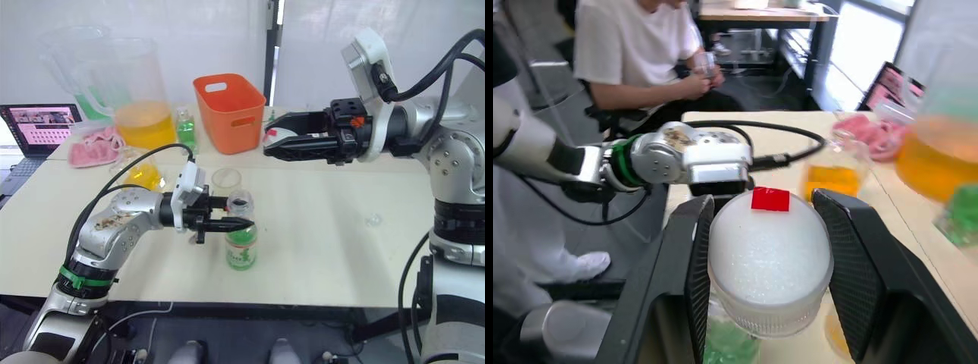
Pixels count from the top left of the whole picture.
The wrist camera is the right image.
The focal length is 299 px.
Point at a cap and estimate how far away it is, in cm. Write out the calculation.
Pixel: (770, 262)
Opposite edges: (770, 188), (770, 338)
Apparent span = 338 - 188 = 150 px
Real span ≈ 4.4 cm
Depth = focal length × real span / apparent span = 299 × 4.4 / 150 = 8.8 cm
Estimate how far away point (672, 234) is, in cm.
7.6
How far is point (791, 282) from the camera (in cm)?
7.8
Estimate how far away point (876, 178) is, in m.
0.572
